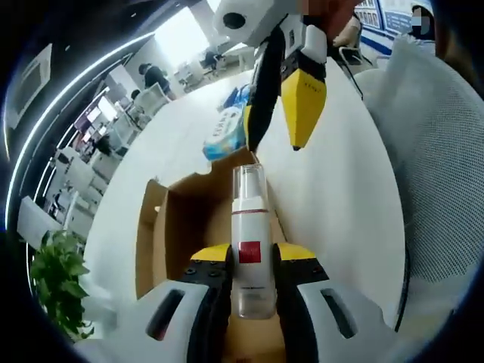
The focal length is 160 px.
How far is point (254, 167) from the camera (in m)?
0.135
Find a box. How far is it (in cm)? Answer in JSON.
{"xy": [200, 208], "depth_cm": 28.4}
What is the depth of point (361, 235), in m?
0.173
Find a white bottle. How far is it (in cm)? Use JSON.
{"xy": [249, 227], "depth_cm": 10.6}
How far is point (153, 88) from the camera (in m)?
2.150
